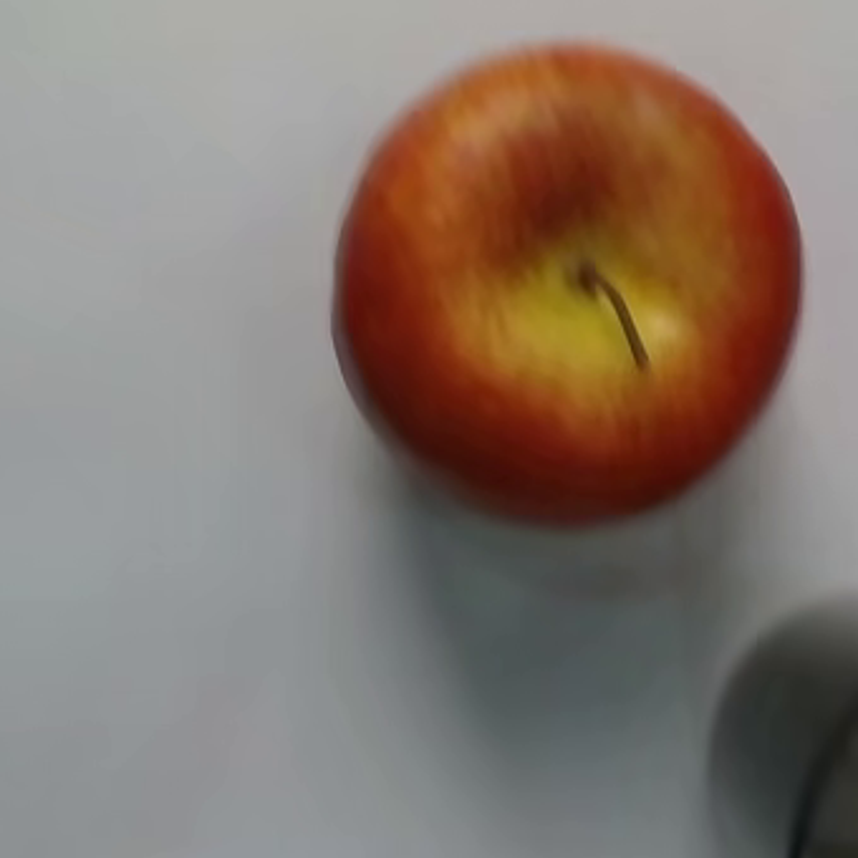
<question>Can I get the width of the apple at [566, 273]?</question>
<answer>My estimate is 7.4 cm.</answer>
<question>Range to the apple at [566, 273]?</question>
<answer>23.7 cm from the camera.</answer>
